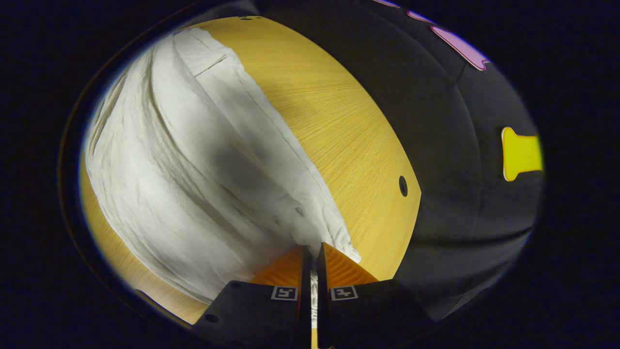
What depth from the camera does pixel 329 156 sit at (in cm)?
17.3

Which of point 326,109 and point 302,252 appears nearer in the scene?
point 302,252

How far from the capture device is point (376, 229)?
0.19 meters

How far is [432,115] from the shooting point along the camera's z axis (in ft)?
0.79

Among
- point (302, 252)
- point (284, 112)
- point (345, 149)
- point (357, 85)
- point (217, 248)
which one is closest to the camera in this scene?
point (217, 248)

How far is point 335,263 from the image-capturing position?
0.10 meters

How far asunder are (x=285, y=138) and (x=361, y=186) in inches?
4.70

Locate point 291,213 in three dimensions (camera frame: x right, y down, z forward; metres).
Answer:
(-0.016, 0.033, 0.124)

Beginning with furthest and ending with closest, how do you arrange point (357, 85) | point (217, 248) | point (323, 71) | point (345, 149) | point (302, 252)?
point (357, 85), point (323, 71), point (345, 149), point (302, 252), point (217, 248)

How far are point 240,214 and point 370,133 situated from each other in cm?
25.3

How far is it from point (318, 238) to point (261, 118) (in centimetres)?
13.3

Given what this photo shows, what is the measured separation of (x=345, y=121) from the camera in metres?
0.22

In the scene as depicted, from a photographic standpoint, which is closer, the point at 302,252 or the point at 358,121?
the point at 302,252

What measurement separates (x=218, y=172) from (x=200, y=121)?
5.4cm

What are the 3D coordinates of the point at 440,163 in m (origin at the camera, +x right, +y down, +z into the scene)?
(0.347, -0.047, 0.307)

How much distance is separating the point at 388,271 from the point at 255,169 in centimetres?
27.3

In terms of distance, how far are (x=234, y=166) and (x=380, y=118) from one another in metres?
0.34

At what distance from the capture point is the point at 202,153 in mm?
96

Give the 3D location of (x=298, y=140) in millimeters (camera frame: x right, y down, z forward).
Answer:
(-13, -43, 153)

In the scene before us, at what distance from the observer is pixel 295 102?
0.17 metres

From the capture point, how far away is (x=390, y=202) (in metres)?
0.23

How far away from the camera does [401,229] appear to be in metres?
0.25

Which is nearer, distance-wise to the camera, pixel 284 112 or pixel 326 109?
pixel 284 112
